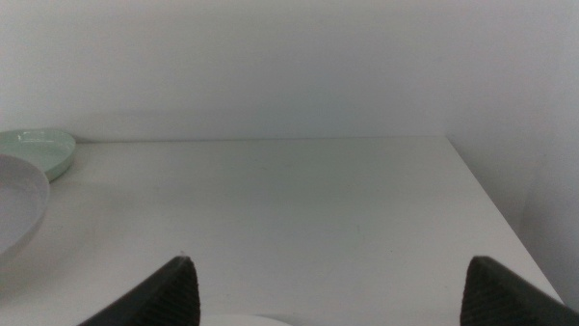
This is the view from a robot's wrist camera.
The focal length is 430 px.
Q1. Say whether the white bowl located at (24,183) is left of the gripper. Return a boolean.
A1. True

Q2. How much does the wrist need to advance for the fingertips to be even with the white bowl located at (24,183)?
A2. Something like 0.313 m.

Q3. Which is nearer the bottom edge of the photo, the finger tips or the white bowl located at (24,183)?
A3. The finger tips are closer to the bottom edge than the white bowl located at (24,183).

